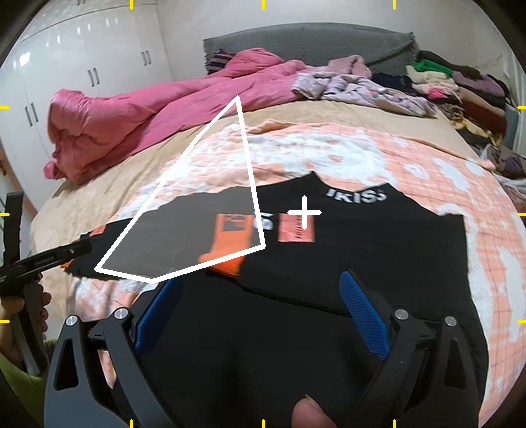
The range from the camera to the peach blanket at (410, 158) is 37.5 cm.
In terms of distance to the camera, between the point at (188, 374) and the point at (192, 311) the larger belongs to the point at (192, 311).
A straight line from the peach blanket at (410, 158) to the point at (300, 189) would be 32.6 cm long.
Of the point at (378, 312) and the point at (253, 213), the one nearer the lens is the point at (378, 312).
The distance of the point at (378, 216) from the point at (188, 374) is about 29.3 cm.
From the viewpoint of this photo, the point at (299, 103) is 79.6 cm away.
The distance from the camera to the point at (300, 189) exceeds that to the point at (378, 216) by 5.6 cm.
